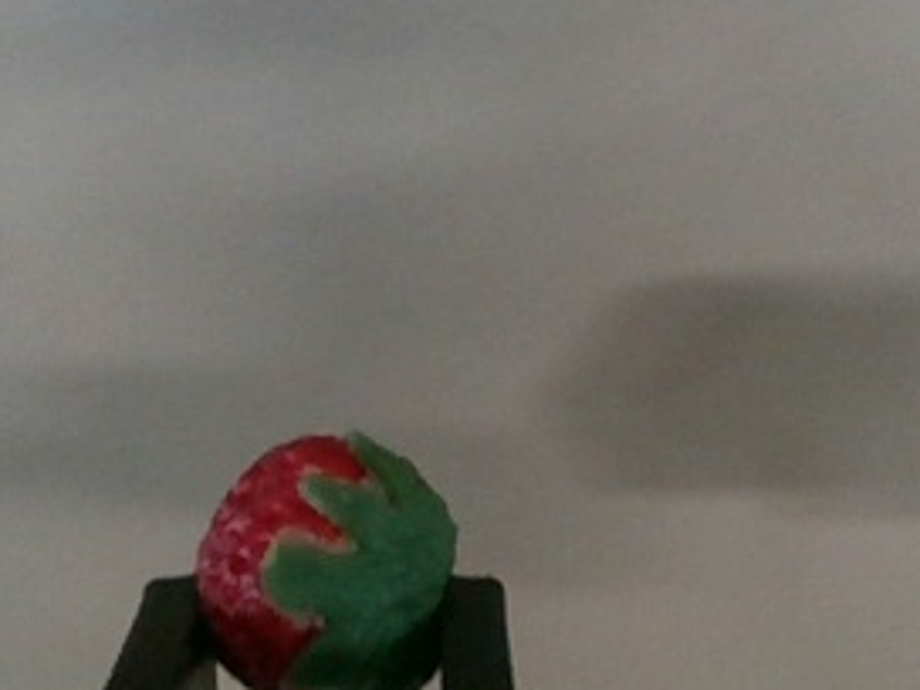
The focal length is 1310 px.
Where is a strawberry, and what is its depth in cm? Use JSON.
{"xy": [326, 580], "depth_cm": 13.8}
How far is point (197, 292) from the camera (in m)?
0.226
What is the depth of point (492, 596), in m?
0.153
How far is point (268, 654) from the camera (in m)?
0.138
